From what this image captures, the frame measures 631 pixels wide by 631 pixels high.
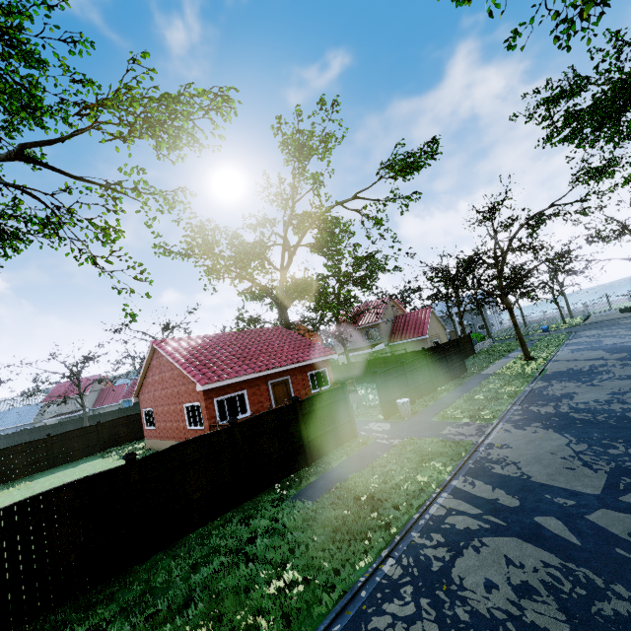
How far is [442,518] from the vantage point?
23.4 feet

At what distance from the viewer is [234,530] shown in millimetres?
8258

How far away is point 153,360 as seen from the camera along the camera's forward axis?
808 inches

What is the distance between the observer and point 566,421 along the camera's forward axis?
11.1 m

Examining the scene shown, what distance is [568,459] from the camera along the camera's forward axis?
842cm

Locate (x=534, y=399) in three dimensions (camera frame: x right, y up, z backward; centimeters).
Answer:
(1008, -387, -1449)

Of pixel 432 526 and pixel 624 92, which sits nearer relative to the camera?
pixel 432 526

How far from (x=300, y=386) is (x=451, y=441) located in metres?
11.0

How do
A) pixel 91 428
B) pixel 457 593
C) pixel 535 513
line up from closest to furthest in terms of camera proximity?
pixel 457 593 < pixel 535 513 < pixel 91 428

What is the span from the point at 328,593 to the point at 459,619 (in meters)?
2.28

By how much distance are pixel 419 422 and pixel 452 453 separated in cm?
411

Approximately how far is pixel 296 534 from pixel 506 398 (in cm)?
1285

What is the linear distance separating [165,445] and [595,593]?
21092 millimetres

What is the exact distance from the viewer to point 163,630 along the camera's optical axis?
5367 mm

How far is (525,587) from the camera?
488 centimetres

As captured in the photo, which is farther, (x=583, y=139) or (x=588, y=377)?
(x=583, y=139)

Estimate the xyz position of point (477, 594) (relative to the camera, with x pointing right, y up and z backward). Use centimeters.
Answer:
(255, -437, -495)

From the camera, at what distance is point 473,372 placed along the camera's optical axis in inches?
972

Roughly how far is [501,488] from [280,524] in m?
5.61

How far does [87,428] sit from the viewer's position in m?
25.7

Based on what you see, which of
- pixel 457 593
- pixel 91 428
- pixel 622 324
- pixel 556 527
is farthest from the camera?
pixel 622 324

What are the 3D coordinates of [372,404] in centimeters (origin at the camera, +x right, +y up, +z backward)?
(360, -566, -2002)

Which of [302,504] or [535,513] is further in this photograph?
[302,504]
